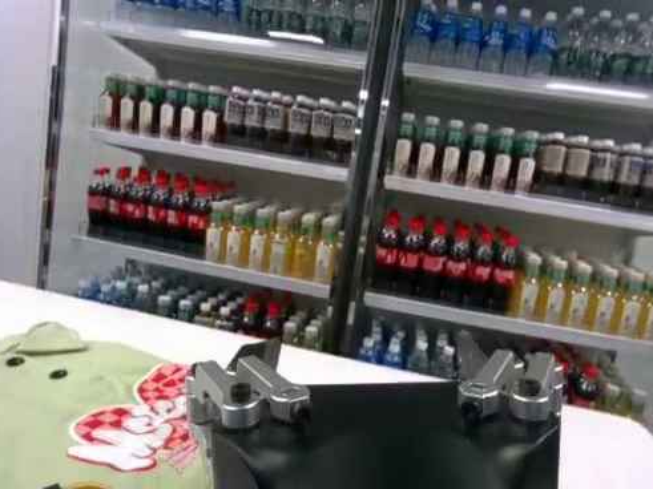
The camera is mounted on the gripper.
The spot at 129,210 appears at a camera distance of 1.5 metres.
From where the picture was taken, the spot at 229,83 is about 1.7 metres away.
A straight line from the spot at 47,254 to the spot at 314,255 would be 0.9 metres long.
